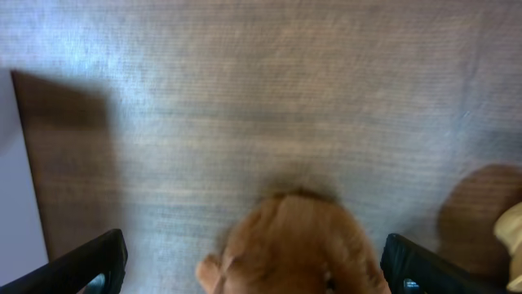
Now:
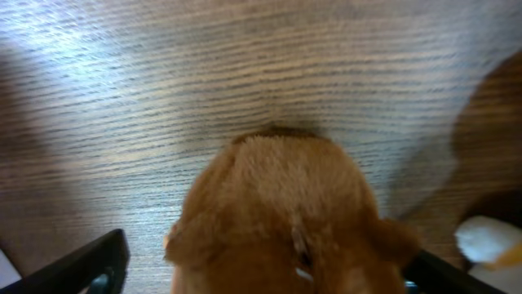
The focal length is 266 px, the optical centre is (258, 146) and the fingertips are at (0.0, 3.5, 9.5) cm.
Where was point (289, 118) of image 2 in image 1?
[315, 185]
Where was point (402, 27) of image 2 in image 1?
[404, 137]
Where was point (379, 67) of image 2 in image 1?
[386, 160]
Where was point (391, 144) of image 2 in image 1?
[389, 219]
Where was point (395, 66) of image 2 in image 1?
[397, 161]
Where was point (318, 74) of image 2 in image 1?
[341, 157]
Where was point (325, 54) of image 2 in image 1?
[348, 145]
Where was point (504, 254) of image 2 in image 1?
out of view
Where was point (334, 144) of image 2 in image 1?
[346, 211]
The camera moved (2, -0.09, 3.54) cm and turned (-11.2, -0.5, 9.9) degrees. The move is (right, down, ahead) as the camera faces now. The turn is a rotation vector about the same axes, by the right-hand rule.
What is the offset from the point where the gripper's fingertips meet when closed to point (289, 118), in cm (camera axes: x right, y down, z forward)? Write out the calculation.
In image 1: (315, 185)
Lens distortion: small
With the camera's turn undone = (315, 185) rotated by (11.2, 0.5, -9.9) degrees = (318, 122)
Parallax in x = 318 − 289 = 29 px
Pixels from centre = 318 − 258 = 60 px
Depth = (focal length × move right − pixels from centre × move ahead) ÷ parallax = (266 × 2 − 60 × 3.54) ÷ 29 = (532 − 212.4) ÷ 29 = 319.6 ÷ 29 = 11.0 cm
Right of the camera = (x − centre x) × depth ÷ focal length = (289 − 258) × 11.0 ÷ 266 = 1.3 cm
Down from the camera = (y − centre y) × depth ÷ focal length = (118 − 146) × 11.0 ÷ 266 = -1.2 cm
Offset = (right, down, depth) − fingertips = (1.3, -1.2, 11.0) − (0.0, 3.5, 9.5) = (1.3, -4.7, 1.5) cm
Would closing now pinch that exact spot? no
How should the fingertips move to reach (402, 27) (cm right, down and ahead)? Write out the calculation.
In image 1: (404, 137)
Lens distortion: small
With the camera's turn undone = (404, 137) rotated by (11.2, 0.5, -9.9) degrees = (404, 57)
Parallax in y = 57 − 27 = 30 px
Pixels from centre = 57 − 146 = -89 px
Depth = (focal length × move down − pixels from centre × move ahead) ÷ parallax = (266 × (-0.09) − (-89) × 3.54) ÷ 30 = (-23.94 − (-315.06)) ÷ 30 = 291.12 ÷ 30 = 9.7 cm
Right of the camera = (x − centre x) × depth ÷ focal length = (402 − 258) × 9.7 ÷ 266 = 5.3 cm
Down from the camera = (y − centre y) × depth ÷ focal length = (27 − 146) × 9.7 ÷ 266 = -4.3 cm
Offset = (right, down, depth) − fingertips = (5.3, -4.3, 9.7) − (0.0, 3.5, 9.5) = (5.3, -7.8, 0.2) cm
Would closing now pinch that exact spot? no
